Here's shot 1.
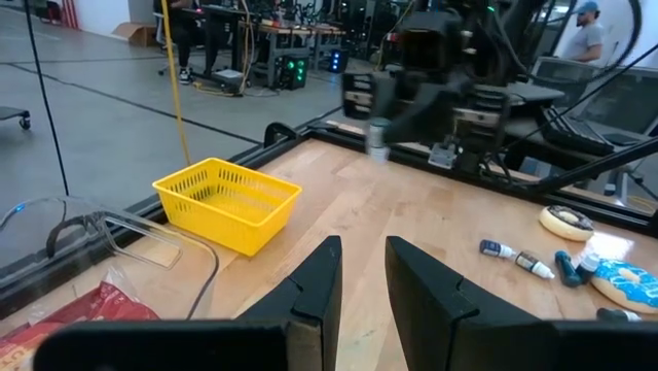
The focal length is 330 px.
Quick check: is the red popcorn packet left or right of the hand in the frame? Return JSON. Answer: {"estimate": "left"}
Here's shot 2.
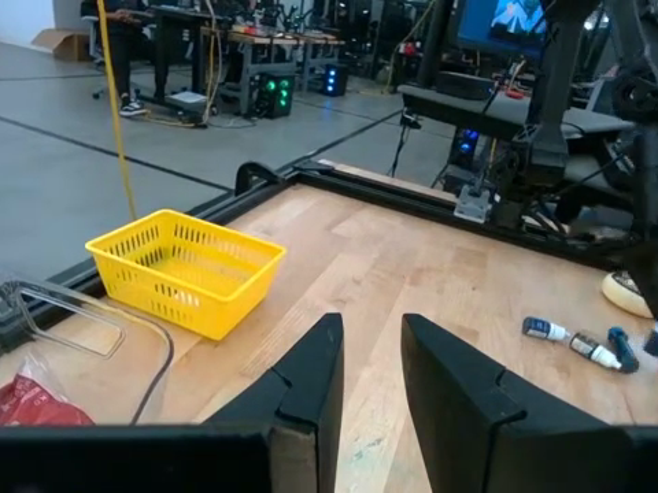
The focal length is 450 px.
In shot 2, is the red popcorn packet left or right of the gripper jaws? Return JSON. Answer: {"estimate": "left"}
